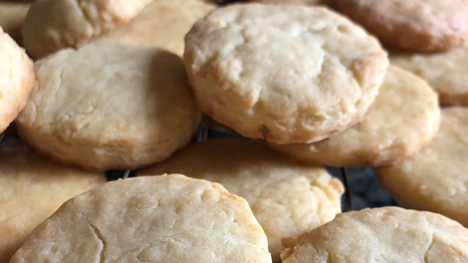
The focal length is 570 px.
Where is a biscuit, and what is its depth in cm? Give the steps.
Position in the image: (279, 75)
Edge pixels: (183, 58), (381, 81)
Size in the image = √((381 − 183)² + (81 − 58)²) = 199 px
Real size ≈ 6.0 cm
Distance = focal length × real size ÷ size in the image = 570 × 6.0 ÷ 199 = 17.2 cm
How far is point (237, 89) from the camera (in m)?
0.167
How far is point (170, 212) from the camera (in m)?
0.150
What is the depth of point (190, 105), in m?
0.181
